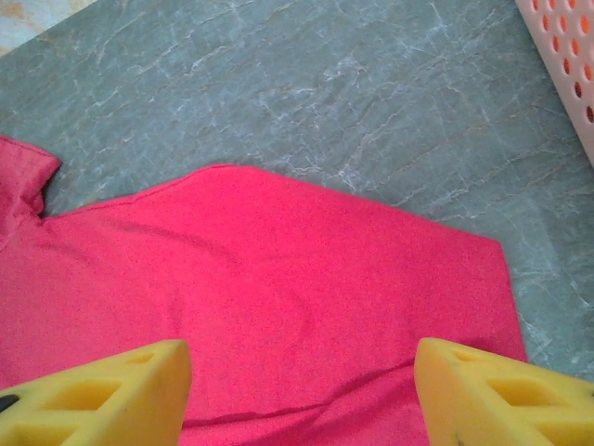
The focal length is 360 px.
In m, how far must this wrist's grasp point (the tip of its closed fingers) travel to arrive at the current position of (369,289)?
0.13

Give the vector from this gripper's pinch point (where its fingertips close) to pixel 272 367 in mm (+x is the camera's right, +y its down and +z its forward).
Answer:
(-19, 59, 138)

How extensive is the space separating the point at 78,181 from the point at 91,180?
0.061 ft

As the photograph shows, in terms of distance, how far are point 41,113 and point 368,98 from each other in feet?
1.22

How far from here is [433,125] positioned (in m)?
0.23

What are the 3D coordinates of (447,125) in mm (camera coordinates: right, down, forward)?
(92, -59, 225)

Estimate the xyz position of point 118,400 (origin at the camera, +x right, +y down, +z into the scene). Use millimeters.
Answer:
(-32, 31, 63)

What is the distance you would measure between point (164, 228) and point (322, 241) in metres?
0.14

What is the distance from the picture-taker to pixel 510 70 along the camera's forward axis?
21.9 centimetres

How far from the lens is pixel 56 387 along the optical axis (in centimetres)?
6.7

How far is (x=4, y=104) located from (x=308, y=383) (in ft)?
1.60

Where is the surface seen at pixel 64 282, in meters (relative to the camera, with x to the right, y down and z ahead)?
(-0.212, 0.056, 0.323)

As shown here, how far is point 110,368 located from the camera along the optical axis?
0.242 feet

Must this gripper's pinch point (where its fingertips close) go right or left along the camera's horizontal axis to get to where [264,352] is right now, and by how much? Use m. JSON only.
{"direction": "left", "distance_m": 0.024}

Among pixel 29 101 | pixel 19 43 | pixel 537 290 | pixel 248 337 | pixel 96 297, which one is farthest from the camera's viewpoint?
pixel 19 43

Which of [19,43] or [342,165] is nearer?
[342,165]

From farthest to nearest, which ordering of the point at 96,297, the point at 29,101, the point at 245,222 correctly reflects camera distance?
the point at 29,101, the point at 96,297, the point at 245,222

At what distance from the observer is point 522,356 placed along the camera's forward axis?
0.596ft

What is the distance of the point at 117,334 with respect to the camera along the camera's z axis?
0.939ft

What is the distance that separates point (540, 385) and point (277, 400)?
187mm

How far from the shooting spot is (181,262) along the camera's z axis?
278 millimetres

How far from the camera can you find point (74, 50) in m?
0.41

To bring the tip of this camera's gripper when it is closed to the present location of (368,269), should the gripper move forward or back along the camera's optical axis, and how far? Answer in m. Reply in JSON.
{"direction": "forward", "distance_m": 0.129}

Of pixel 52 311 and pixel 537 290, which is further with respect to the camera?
pixel 52 311

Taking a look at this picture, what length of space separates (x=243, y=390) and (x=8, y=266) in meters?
0.29

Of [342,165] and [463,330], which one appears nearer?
[463,330]

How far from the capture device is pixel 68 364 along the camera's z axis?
0.30m
